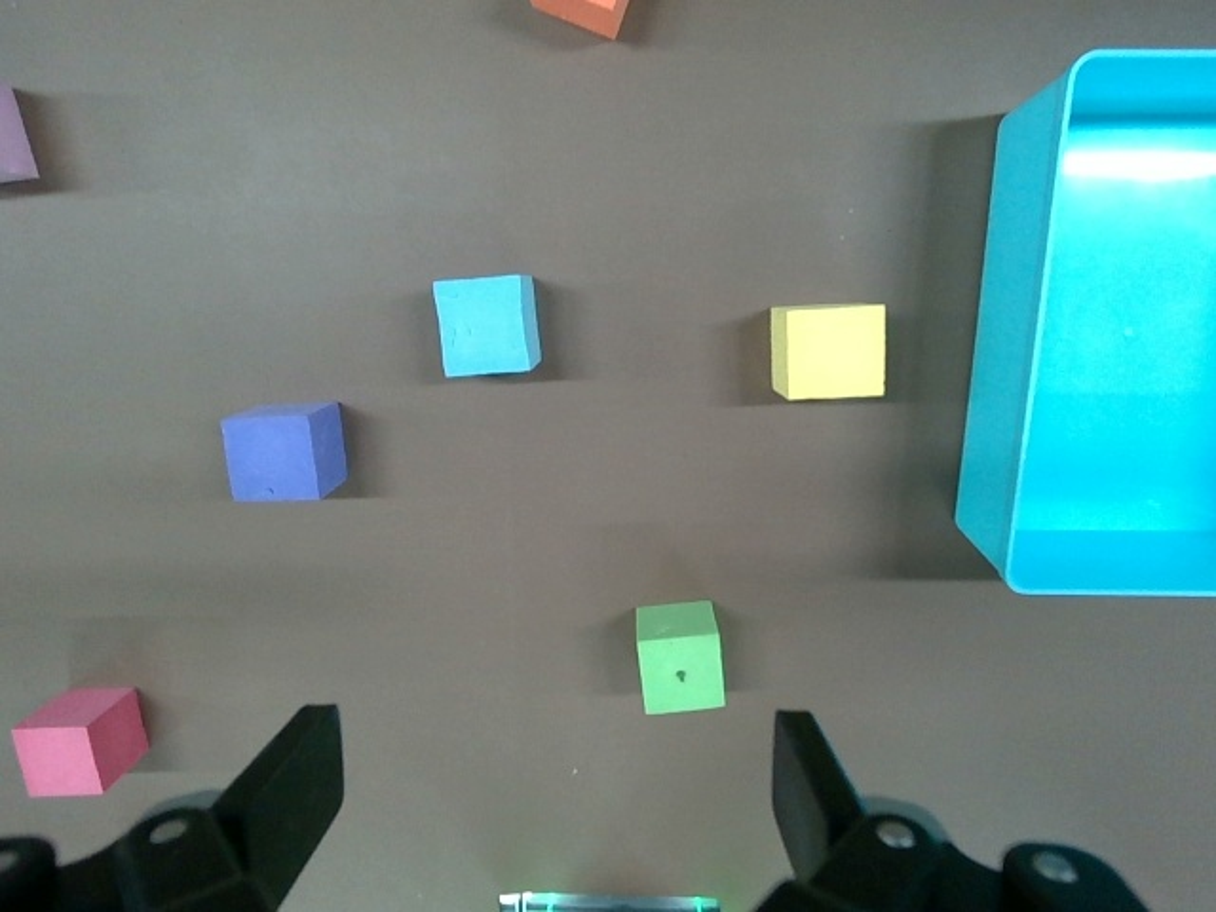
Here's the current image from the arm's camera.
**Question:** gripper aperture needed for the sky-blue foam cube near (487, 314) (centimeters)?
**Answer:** The sky-blue foam cube near (487, 314): about 6.4 cm.

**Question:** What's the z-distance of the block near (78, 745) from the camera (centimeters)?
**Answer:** Looks like 55.8 cm.

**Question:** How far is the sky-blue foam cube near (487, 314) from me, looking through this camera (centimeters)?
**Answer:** Roughly 48.4 cm from the viewpoint.

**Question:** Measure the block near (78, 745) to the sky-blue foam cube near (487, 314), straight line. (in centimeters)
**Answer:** Approximately 46.0 cm.

